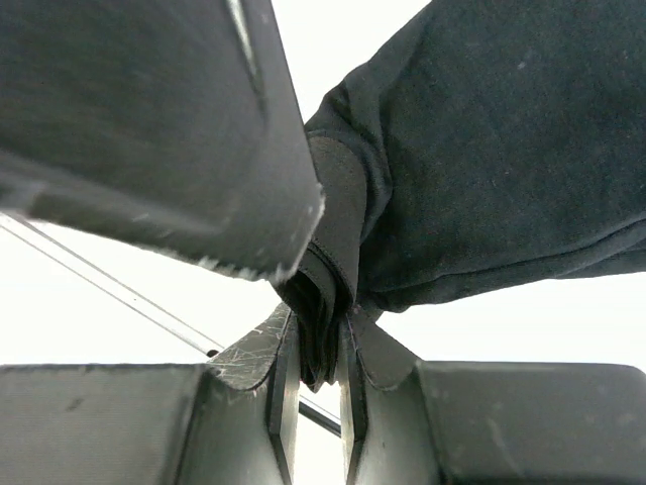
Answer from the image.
1. Is the underwear near [485, 152] still farther away than 4 centimetres along the line the tool tip is pointing?
1) No
2) Yes
2
2. Which direction and how far sideways to align the fingertips with the underwear near [485, 152]?
1) 7 centimetres left
2) 7 centimetres right
2
